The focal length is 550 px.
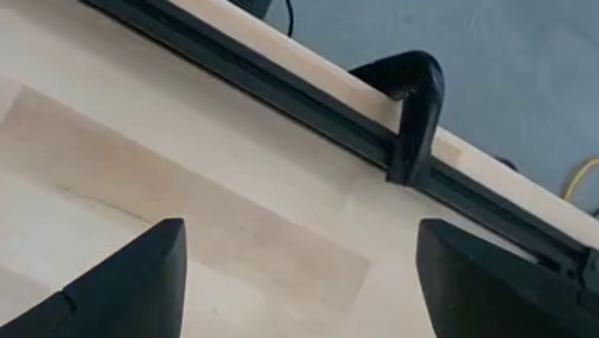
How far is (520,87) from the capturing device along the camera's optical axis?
146.8cm

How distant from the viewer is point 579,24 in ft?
5.057

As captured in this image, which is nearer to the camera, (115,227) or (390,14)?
(115,227)

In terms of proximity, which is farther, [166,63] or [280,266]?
[280,266]

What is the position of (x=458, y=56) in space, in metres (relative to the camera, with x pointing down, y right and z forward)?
(-0.283, 0.396, 1.398)

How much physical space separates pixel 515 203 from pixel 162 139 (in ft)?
0.742

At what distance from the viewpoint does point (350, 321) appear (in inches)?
13.32

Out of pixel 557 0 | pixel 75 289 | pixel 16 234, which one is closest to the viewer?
pixel 75 289

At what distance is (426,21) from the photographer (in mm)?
1367

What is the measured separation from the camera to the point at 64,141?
0.280 meters

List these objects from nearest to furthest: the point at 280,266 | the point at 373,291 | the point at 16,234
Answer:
the point at 16,234 → the point at 280,266 → the point at 373,291

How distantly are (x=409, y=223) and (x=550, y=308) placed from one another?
28.3 cm

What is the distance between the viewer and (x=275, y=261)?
32.2 centimetres

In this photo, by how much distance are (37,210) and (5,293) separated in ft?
0.144

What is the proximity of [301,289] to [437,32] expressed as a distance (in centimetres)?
117.9

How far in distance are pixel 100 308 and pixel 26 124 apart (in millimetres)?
240

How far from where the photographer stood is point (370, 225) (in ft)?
1.124

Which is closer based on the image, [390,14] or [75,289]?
[75,289]

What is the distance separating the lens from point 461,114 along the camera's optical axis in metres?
1.399

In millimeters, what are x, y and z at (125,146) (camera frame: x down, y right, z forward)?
(-12, -94, 292)

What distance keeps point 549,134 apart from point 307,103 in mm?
1356

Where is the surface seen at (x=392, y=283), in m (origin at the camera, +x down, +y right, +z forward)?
(0.070, 0.057, 0.348)

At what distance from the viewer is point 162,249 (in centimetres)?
8.9
